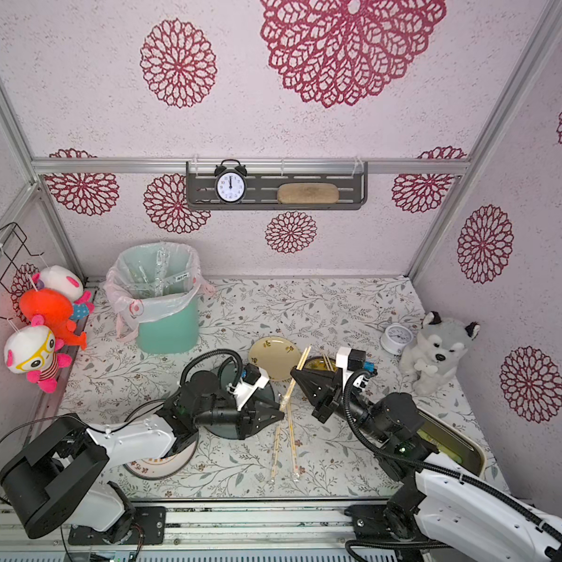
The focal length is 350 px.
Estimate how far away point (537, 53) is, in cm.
74.3
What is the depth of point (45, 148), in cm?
92.6
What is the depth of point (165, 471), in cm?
81.6
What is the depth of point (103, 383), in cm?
98.0
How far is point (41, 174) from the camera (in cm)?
96.2
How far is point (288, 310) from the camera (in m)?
1.153
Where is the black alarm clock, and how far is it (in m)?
(230, 186), 0.915 m
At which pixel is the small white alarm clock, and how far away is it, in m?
(396, 336), 1.034 m
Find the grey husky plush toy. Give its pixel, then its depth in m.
(434, 356), 0.855 m
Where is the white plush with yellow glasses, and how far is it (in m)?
(33, 351), 0.811 m
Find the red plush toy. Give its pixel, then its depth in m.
(55, 308), 0.924 m
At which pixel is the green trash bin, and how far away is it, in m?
(156, 284), 0.923 m
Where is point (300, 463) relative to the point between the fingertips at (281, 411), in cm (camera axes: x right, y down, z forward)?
6.0, 15.1, 8.8
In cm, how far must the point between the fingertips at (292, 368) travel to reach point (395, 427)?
20.5
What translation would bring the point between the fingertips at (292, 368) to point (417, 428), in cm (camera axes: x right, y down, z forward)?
17.5, 7.3, -13.5
